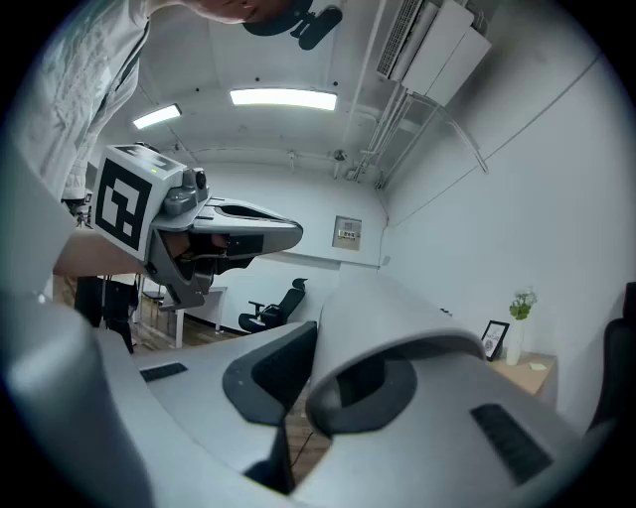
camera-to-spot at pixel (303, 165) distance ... 2.6 m
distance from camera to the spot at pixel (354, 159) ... 2.4 m
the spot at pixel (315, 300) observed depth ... 2.4 m
